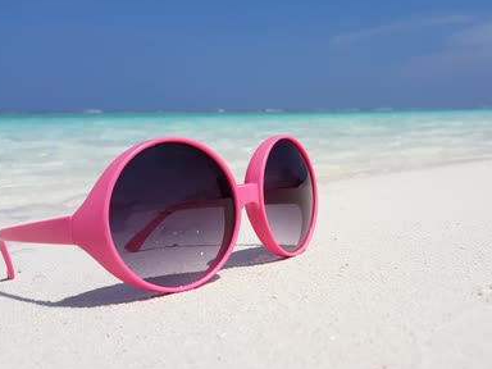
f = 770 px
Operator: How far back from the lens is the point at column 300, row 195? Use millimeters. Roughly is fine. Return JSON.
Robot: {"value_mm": 436}
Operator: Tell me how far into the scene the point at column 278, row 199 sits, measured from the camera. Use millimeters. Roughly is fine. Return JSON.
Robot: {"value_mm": 416}
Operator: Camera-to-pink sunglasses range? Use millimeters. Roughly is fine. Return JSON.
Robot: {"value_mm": 366}
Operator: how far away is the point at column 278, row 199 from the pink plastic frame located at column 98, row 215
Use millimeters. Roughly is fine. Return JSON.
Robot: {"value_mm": 116}
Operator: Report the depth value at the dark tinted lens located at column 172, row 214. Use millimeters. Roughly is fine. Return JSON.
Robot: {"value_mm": 363}
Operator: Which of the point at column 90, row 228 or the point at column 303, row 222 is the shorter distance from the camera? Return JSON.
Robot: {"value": "point at column 90, row 228"}
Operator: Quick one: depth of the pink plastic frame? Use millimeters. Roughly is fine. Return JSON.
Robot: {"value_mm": 328}
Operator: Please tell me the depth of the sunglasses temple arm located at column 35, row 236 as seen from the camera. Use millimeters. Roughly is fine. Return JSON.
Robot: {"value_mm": 348}
